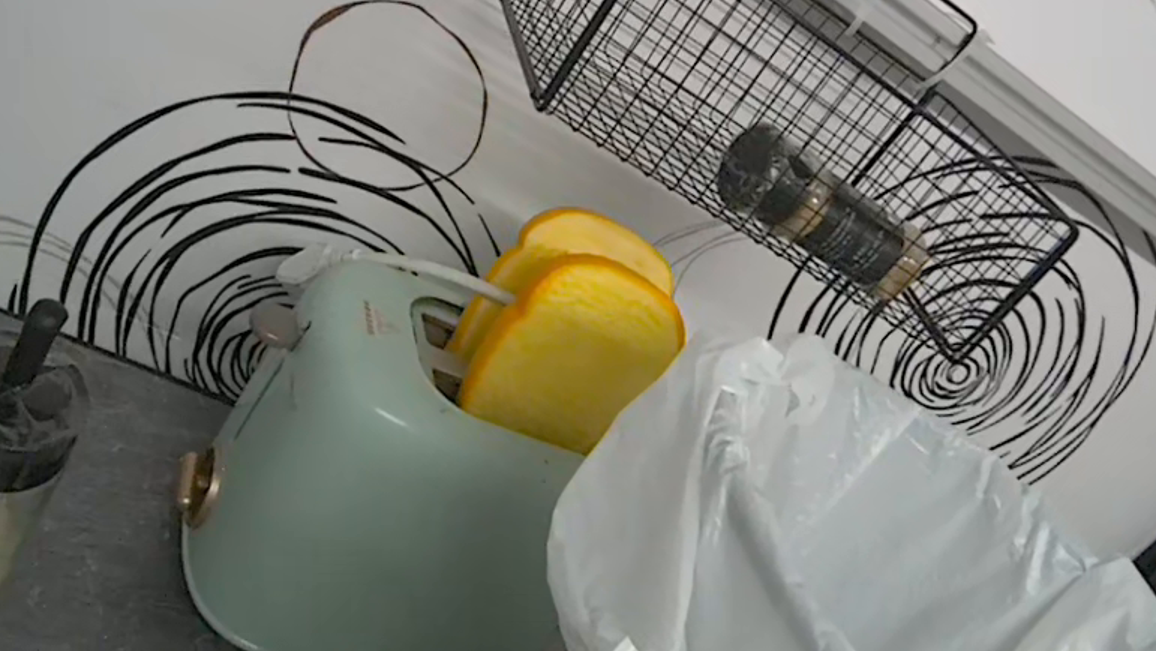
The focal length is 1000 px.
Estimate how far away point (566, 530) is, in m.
0.338
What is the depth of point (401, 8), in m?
0.578
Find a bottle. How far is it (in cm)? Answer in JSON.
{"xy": [766, 185], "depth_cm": 45.7}
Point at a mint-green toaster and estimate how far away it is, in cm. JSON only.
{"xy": [366, 510], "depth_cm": 45.3}
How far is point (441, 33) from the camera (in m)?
0.590
